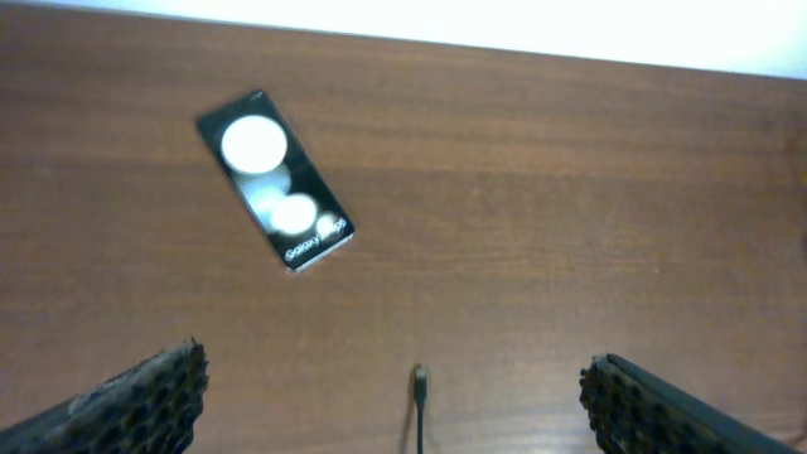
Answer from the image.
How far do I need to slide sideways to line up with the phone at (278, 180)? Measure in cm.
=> 11 left
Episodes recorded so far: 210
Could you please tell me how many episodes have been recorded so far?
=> 210 episodes
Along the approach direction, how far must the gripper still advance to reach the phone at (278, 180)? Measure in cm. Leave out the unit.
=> 28
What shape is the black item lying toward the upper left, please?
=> A flat rectangle
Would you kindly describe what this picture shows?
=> A black rectangular item with white circles and Galaxy lettering lies on a brown wood-look surface, with a thin dark cable and two dark gripper fingers at the bottom edge.
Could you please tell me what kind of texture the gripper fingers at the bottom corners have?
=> Dark, bumpy and ridged
